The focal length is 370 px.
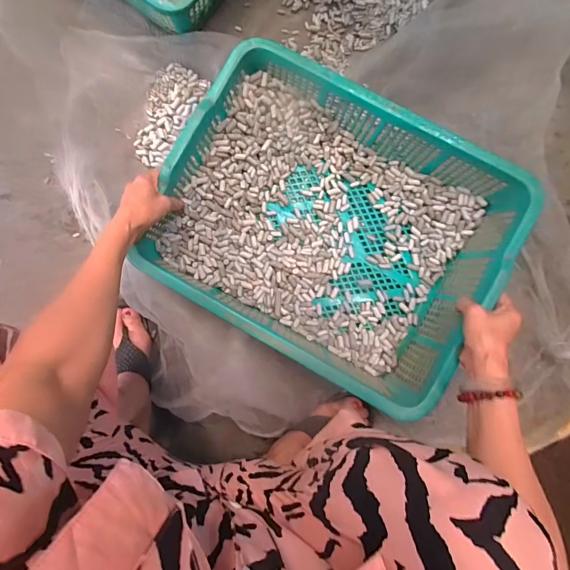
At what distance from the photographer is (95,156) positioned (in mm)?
568

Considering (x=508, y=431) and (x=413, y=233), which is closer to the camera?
(x=508, y=431)

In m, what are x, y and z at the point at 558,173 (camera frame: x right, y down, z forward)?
(0.502, -0.211, 0.704)

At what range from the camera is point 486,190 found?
0.569 m

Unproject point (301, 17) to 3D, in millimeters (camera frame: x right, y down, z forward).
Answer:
(29, -490, 637)

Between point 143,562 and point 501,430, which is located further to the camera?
point 501,430

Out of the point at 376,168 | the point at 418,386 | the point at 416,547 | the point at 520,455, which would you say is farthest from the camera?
the point at 376,168

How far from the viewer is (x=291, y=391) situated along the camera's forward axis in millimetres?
589

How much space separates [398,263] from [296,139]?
26.6 centimetres

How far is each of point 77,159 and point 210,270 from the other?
0.910 feet

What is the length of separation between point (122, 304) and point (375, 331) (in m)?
0.409

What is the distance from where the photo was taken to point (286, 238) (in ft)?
1.978

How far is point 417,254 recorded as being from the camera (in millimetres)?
617

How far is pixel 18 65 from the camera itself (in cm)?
57.0

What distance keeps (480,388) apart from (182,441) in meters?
0.462

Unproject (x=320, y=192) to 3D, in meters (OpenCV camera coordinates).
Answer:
(0.058, -0.157, 0.609)

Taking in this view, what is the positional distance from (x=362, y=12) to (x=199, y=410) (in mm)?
749

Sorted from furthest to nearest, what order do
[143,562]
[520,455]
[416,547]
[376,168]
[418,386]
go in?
[376,168]
[418,386]
[520,455]
[416,547]
[143,562]

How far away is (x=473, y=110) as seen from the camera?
0.658 meters

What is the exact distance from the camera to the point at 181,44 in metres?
0.629

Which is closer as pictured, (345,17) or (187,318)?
(187,318)

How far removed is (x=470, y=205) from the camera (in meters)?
0.591

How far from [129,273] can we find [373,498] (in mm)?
440
